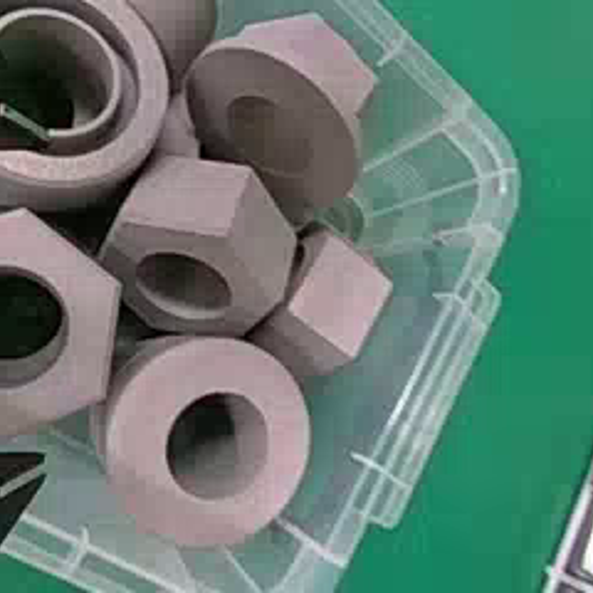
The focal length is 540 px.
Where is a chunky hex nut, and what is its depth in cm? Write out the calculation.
Location: (198, 248)
Edge pixels: (110, 234), (291, 260)
Apparent size = √((291 − 110)² + (260 − 234)²) = 183 px
Actual size ≈ 8.9 cm
Depth = focal length × actual size / apparent size = 540 × 8.9 / 183 = 26.3 cm
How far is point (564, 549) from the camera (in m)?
0.465
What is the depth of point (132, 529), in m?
0.228
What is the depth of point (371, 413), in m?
0.261
